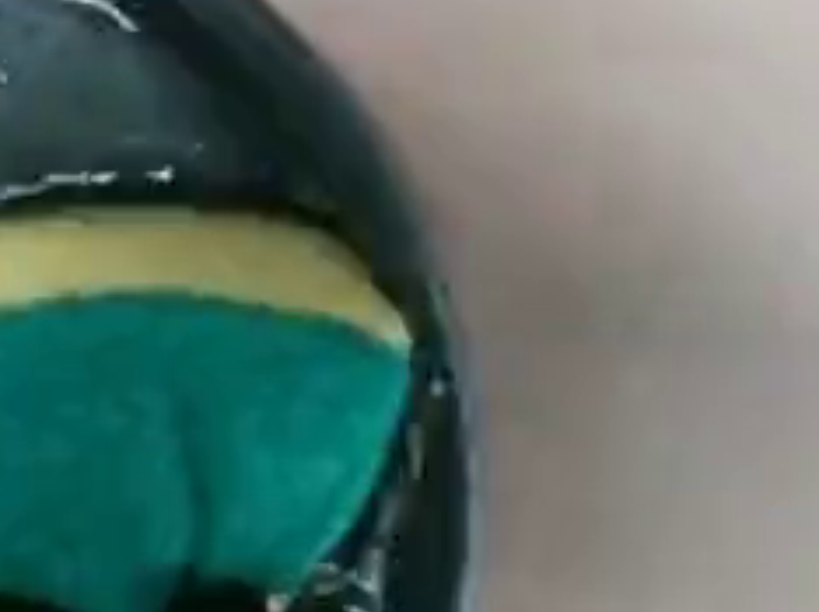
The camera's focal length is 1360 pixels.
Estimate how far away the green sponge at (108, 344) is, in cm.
14.6
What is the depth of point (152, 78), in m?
0.167
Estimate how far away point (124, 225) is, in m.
0.152
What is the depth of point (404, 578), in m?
0.161
